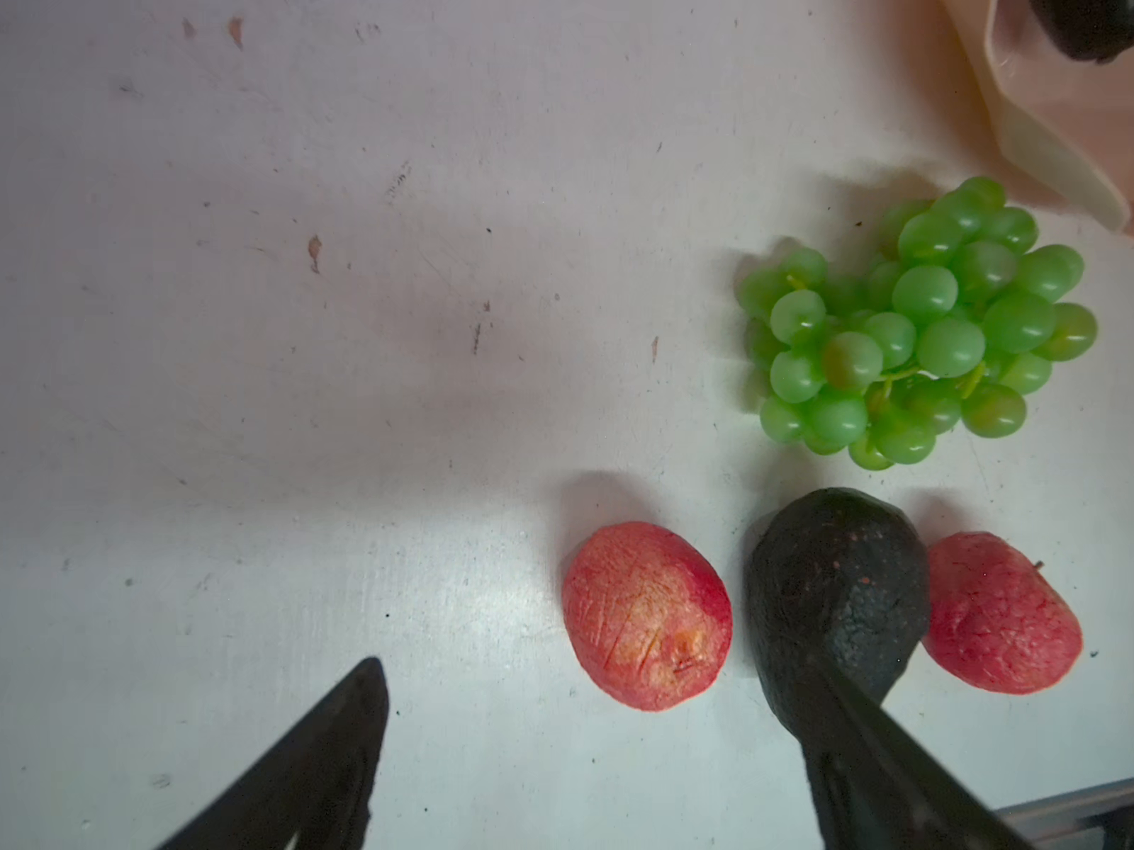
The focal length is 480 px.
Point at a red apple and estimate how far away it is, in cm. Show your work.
Location: (648, 603)
Opposite edges: (574, 649), (718, 577)
Size in the image = √((718 − 574)² + (649 − 577)²) = 161 px
Physical size ≈ 5.2 cm
Distance from the camera = focal length × physical size / size in the image = 480 × 5.2 / 161 = 15.5 cm
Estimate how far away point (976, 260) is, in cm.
15.8
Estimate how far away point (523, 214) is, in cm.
17.0
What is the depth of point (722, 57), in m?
0.18
